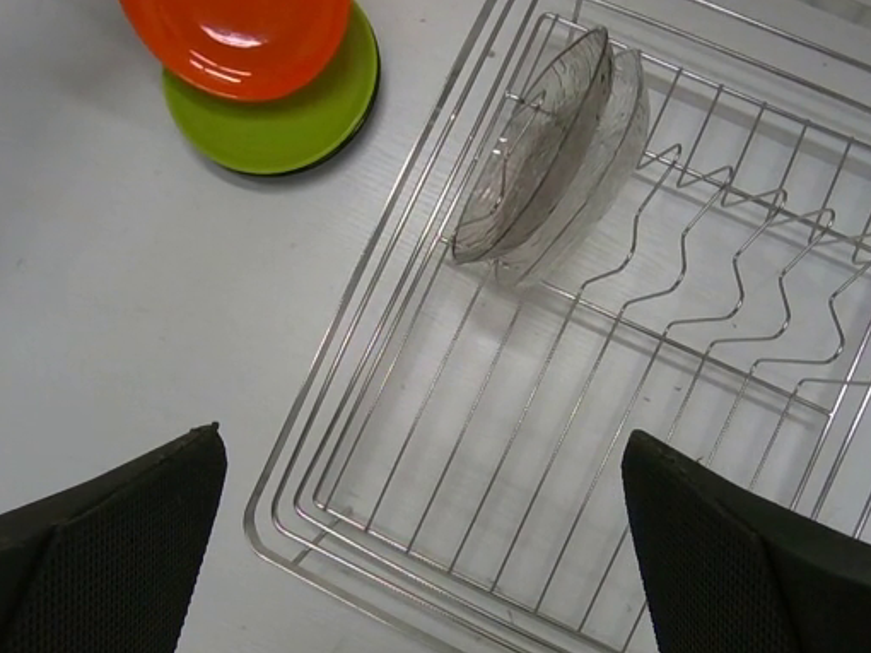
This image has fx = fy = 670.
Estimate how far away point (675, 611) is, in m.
0.114
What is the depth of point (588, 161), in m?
0.336
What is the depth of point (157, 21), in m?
0.431
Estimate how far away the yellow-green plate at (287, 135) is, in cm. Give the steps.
Actual size ≈ 14.3 cm
Edge pixels: (186, 137), (379, 67)
Size in the image = √((379 - 186)² + (137 - 67)²) = 205 px
Depth = focal length × actual size / size in the image = 670 × 14.3 / 205 = 46.7 cm
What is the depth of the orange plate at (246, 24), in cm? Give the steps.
Actual size ≈ 13.8 cm
Edge pixels: (134, 24), (345, 24)
Size in the image = 345 - 134 = 211 px
Depth = focal length × actual size / size in the image = 670 × 13.8 / 211 = 43.8 cm
